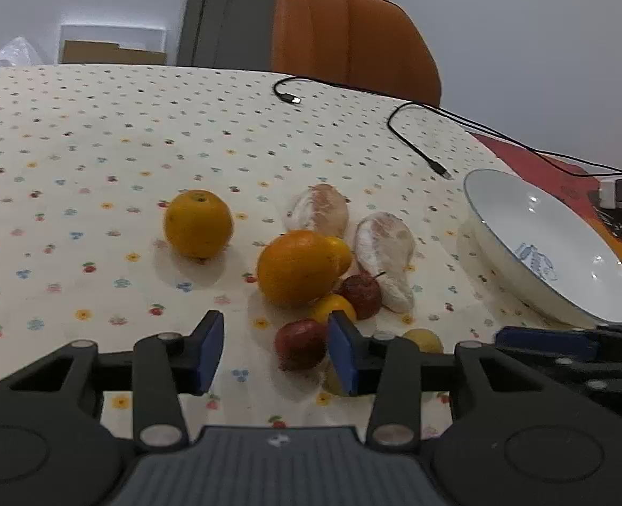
**How far off is point column 419, row 135 from whoever took this picture? No need to be exact.**
49cm.

**How far off is point column 22, row 141 from whoever took this picture? No need to be exact.**
25cm.

**How far off is point column 2, row 367 from whoever took this picture? No need to be exact.**
13cm.

**How far off is point column 139, row 165 from whoever took this picture? No need to be exact.**
27cm.

**How far off is point column 542, row 440 from whoever took this picture? No need to be exact.**
5cm.

**How far off is point column 494, row 426 from whoever took this picture? No need to be exact.**
6cm.

**From where this photo was taken, how far away is point column 426, row 1? No need to be exact.**
134cm.

